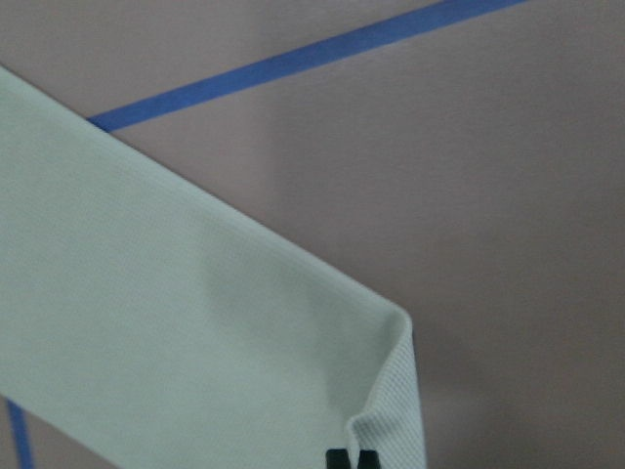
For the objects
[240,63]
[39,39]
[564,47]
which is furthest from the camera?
[39,39]

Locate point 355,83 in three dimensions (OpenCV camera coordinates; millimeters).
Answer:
(18, -64, 192)

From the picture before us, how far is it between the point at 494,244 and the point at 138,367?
174mm

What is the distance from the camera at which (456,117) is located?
0.18 m

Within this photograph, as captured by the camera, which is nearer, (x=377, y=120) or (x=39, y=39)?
(x=377, y=120)

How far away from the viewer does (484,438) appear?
0.18m

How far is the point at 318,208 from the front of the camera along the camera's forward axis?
0.20 meters

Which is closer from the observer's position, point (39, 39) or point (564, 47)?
point (564, 47)

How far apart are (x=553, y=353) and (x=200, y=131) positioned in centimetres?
17.7

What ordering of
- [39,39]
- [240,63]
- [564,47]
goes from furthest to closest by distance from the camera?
[39,39]
[240,63]
[564,47]

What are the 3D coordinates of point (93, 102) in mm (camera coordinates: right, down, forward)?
(-109, -65, 223)

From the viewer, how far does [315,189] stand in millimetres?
197

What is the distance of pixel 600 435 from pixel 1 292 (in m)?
0.29

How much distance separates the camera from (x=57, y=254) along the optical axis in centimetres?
23.0

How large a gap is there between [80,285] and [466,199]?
18.9 cm

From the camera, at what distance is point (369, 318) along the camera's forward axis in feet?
0.63

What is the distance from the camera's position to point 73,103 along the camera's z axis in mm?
226

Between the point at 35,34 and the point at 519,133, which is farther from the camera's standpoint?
the point at 35,34

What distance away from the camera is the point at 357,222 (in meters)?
0.19

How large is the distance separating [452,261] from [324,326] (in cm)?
6.1

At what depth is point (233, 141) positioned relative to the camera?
206 mm

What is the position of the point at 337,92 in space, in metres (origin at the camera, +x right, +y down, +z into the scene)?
(0.010, -0.061, 0.194)

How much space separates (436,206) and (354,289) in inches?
1.93
